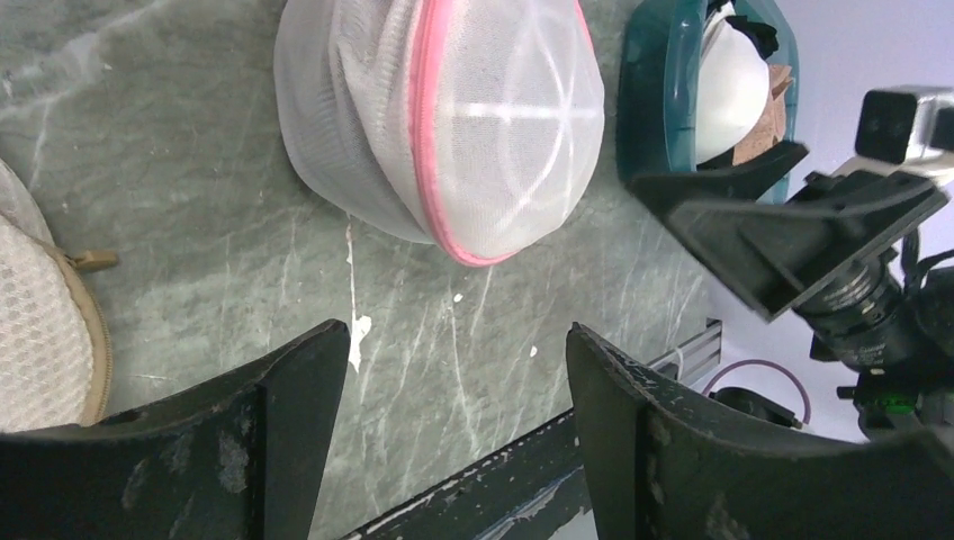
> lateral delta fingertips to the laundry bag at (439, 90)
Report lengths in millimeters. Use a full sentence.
I need to move sideways to line up with the laundry bag at (439, 90), and the move is 7 millimeters to the left.
